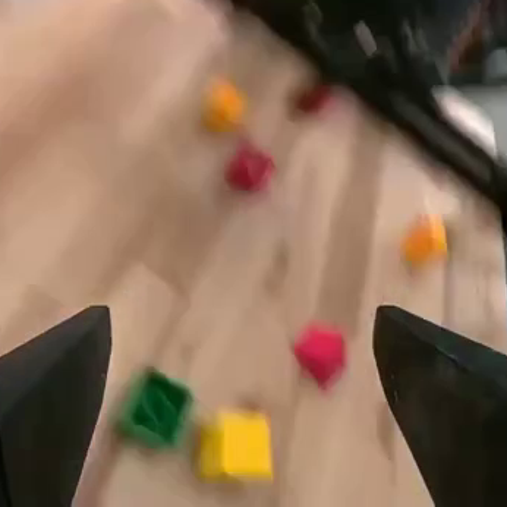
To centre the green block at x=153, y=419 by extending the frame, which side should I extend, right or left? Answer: left
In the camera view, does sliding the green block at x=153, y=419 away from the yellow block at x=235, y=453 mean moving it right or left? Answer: left
